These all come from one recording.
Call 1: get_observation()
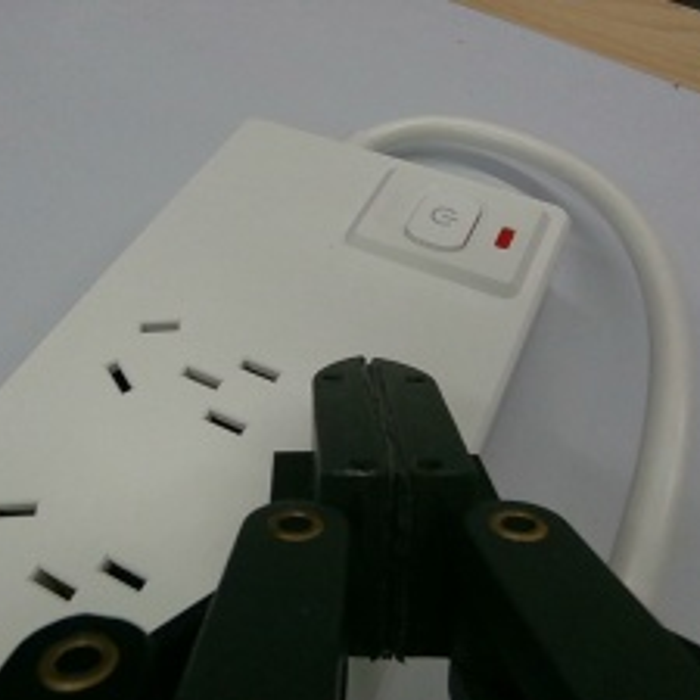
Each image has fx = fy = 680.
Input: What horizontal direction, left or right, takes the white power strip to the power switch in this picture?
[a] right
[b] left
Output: a
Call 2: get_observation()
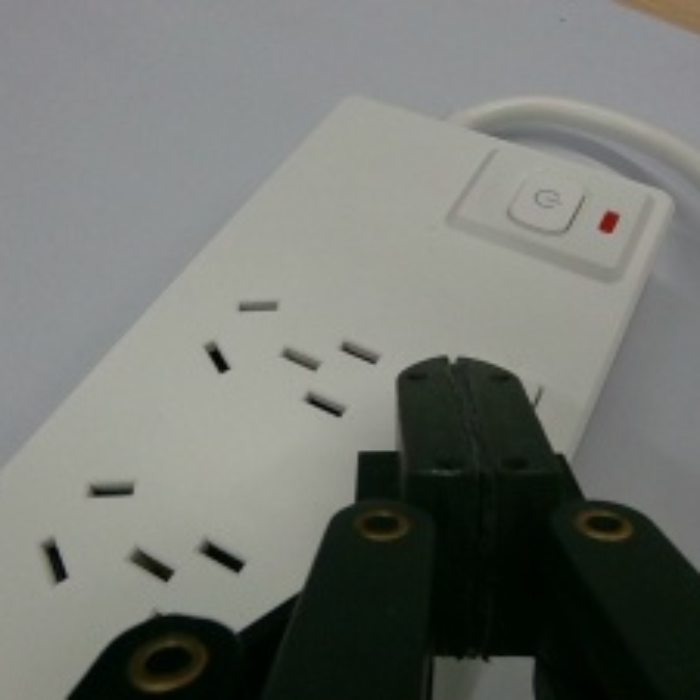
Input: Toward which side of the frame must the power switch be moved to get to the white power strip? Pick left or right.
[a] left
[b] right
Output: a
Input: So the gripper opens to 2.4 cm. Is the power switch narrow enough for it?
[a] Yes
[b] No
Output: a
